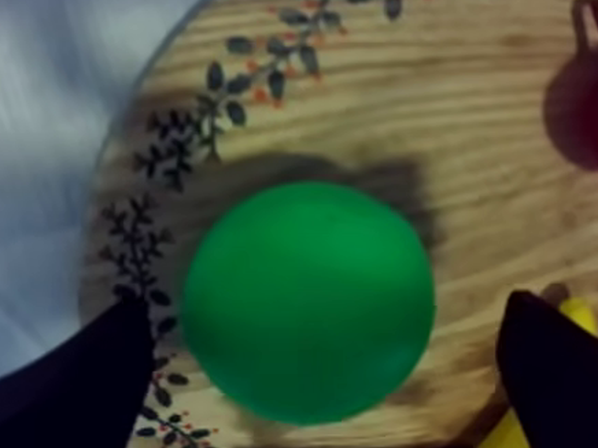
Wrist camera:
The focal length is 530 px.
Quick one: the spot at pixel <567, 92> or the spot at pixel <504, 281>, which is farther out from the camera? the spot at pixel <504, 281>
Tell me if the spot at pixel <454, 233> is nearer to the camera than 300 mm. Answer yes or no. yes
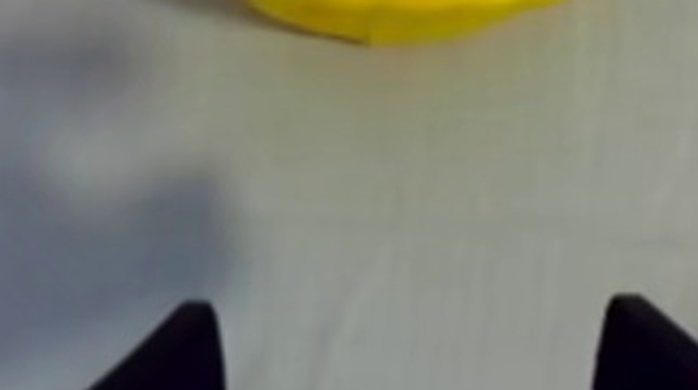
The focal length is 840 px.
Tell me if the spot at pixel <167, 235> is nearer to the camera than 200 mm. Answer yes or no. no
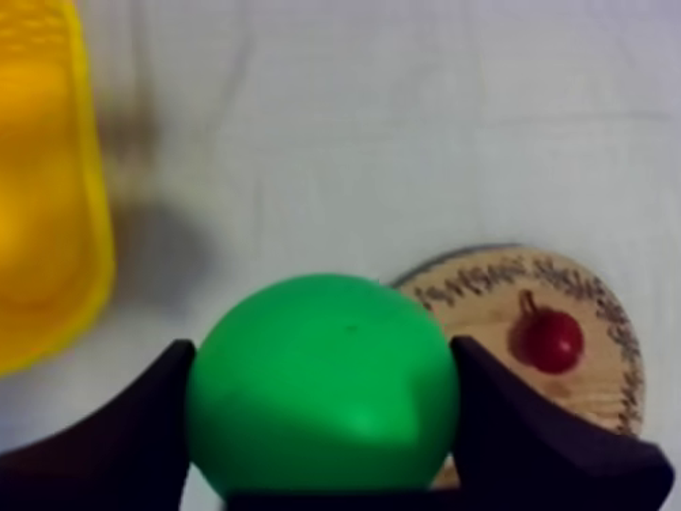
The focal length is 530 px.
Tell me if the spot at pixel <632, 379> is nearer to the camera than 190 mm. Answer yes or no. no
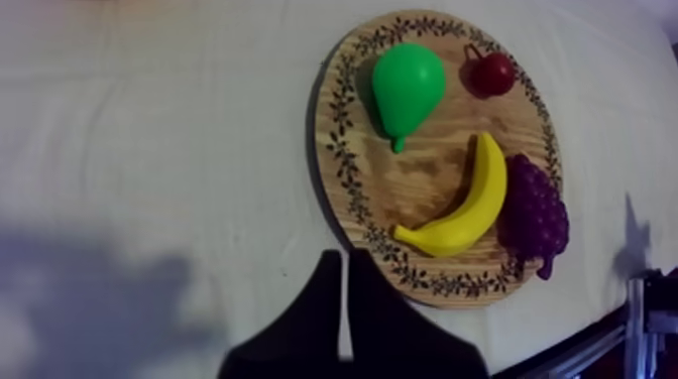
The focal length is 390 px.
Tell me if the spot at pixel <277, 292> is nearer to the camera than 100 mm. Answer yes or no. no
